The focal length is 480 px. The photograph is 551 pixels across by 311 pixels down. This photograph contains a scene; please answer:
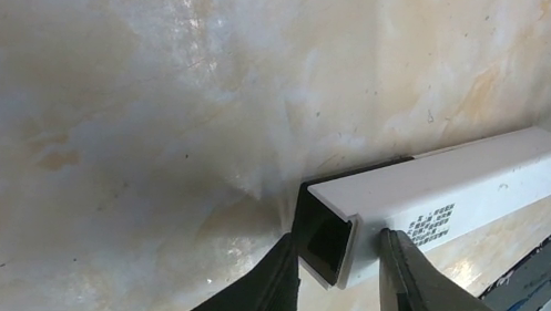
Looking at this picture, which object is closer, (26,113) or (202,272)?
(26,113)

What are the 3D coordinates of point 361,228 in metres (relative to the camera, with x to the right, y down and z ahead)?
(0.025, 0.021, 0.136)

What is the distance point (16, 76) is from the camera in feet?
0.303

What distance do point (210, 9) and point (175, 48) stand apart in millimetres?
11

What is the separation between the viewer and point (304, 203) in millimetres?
150

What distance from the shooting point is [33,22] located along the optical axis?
0.090 m

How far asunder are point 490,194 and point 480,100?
0.040 metres

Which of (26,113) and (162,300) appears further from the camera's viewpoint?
(162,300)

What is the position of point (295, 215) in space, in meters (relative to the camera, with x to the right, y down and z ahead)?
(0.007, 0.019, 0.154)

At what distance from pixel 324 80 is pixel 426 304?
7.1 centimetres

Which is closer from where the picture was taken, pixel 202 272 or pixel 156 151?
pixel 156 151

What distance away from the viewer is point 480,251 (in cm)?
27.4

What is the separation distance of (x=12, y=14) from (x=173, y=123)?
3.7 cm

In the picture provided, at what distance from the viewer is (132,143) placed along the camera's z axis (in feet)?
0.364

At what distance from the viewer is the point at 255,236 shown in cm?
14.9

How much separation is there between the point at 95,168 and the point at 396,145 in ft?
0.334

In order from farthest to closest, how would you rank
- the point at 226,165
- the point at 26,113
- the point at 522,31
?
the point at 522,31, the point at 226,165, the point at 26,113

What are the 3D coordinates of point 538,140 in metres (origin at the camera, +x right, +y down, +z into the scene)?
(0.125, -0.008, 0.213)

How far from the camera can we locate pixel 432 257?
0.773 ft

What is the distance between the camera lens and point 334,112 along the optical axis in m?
0.143

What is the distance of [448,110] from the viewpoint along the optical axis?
178mm

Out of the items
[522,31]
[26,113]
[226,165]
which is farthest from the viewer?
[522,31]

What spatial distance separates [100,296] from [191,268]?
0.97 inches
